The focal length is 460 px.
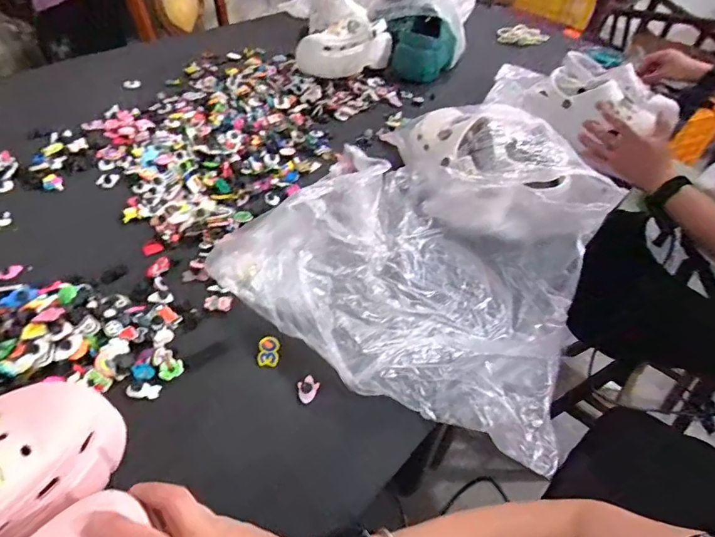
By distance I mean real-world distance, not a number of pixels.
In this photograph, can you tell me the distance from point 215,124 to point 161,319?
40.8 centimetres

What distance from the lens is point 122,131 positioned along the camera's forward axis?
2.469ft

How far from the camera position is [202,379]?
0.475 metres

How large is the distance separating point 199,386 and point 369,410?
0.589ft

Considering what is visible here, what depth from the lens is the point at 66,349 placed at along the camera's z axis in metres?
0.451

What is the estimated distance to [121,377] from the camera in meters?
0.455

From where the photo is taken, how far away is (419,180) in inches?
23.92

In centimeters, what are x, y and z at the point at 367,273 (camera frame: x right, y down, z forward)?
(1.1, 0.6, 51.6)

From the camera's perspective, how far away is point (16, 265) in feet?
1.792

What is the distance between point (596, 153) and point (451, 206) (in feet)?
1.293

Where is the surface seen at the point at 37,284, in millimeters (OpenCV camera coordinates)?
(-366, 18, 525)

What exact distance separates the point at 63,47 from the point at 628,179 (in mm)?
1812

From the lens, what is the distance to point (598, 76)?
2.839 ft

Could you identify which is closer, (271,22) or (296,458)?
(296,458)

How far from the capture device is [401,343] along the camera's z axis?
0.472 m

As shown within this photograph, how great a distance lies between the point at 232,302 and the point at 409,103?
616 millimetres

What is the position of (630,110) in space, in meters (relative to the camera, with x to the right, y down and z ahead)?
(0.477, -0.276, 0.804)

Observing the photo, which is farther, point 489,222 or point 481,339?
point 489,222

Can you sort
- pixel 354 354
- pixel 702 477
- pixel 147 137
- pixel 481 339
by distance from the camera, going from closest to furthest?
1. pixel 354 354
2. pixel 481 339
3. pixel 147 137
4. pixel 702 477

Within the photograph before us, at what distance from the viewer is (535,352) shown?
49.0 centimetres

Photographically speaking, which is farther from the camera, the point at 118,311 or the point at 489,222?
the point at 489,222

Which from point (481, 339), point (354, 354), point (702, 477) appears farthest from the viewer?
point (702, 477)

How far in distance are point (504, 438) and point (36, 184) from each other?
689mm
